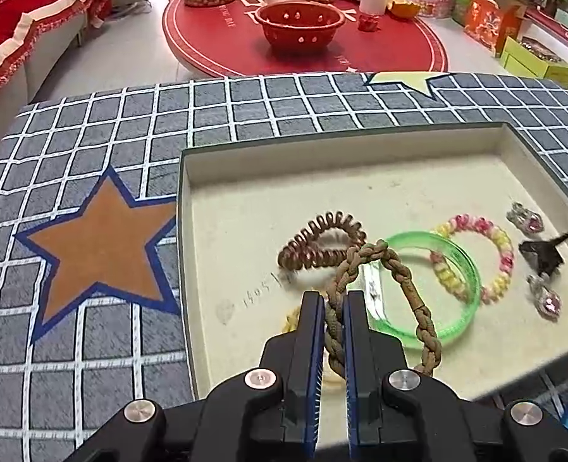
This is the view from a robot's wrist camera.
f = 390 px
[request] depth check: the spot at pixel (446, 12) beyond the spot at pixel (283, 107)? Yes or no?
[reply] Yes
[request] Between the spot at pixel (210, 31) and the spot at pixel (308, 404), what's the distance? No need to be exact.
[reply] Just about 90 cm.
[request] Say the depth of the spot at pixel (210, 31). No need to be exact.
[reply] Close to 81 cm.
